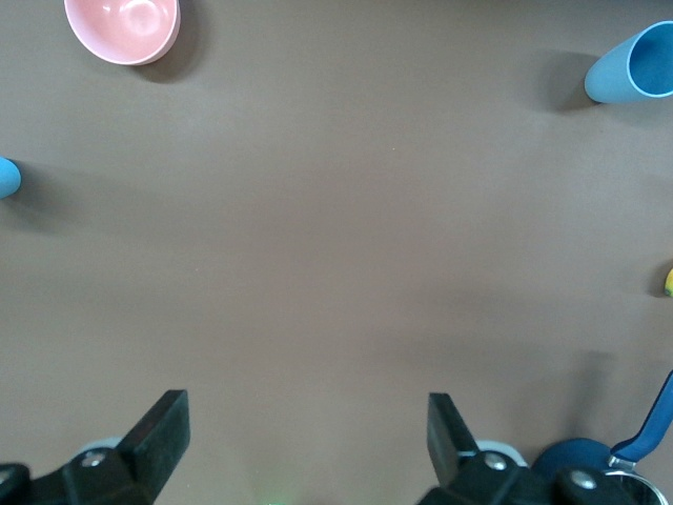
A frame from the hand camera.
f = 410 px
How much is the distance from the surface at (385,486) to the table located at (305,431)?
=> Approx. 16.8 centimeters
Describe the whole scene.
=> A camera looks down at a plain grey-brown surface that is mostly empty in the middle, with two black gripper fingers reaching in from the bottom. Around the edges are a pink bowl at the top left, a light blue cup lying at the top right, part of a light blue object on the left, and a small yellow and green item on the right. At the bottom right, partly behind a gripper finger, is something with a dark blue handle and a shiny metal part.
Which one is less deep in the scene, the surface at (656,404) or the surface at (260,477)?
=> The surface at (656,404)
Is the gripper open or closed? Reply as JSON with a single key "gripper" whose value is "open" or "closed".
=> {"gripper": "open"}
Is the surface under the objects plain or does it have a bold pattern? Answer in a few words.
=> Plain, with no bold pattern
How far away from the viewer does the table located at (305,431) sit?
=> Approx. 66.0 centimeters
